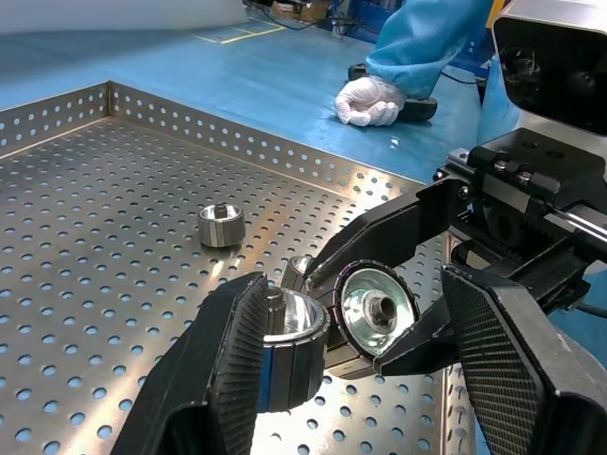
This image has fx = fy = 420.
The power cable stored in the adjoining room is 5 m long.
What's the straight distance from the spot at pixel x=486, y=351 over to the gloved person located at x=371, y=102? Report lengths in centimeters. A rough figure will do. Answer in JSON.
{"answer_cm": 65}

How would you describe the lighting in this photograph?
Bright, with reflections on metal

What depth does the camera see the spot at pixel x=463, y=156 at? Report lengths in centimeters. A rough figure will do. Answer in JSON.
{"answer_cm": 18}

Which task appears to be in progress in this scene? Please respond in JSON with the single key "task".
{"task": "handling round metal parts with grippers"}

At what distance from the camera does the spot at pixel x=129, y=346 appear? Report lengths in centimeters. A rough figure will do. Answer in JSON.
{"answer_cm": 24}

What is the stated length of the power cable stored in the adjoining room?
5 m

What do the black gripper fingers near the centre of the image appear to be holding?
A round metal part

